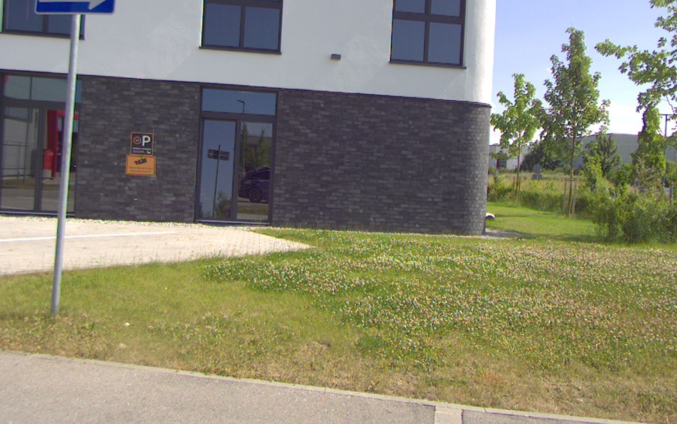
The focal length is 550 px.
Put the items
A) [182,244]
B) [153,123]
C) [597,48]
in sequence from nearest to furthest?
[182,244] < [153,123] < [597,48]

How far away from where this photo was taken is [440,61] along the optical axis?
473 inches

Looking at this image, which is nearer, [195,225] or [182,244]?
[182,244]

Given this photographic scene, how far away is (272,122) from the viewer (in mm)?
11646

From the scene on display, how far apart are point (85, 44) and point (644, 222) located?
41.1 feet

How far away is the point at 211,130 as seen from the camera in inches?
471

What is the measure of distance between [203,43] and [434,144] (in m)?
5.42

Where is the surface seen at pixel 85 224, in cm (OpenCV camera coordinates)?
(-452, 21, 965)

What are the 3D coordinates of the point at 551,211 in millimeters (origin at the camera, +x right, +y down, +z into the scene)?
(7706, -49, 20216)

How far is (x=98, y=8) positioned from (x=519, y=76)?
2584cm

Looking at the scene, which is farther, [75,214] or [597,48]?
[597,48]

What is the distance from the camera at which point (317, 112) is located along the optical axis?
1175 cm

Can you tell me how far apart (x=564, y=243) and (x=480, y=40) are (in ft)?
15.7

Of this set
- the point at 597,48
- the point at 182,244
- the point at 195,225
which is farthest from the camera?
the point at 597,48

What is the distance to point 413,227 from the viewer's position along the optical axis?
12.2 metres

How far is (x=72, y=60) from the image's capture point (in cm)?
1094

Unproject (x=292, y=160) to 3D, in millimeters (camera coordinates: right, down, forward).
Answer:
(-1008, -1076, 11768)

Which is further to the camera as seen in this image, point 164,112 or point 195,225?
point 164,112

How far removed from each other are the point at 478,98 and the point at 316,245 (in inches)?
233

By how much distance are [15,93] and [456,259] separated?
371 inches

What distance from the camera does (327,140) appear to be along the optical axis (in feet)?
38.7

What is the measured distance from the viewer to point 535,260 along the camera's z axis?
806 centimetres

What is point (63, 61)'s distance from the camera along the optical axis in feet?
35.8
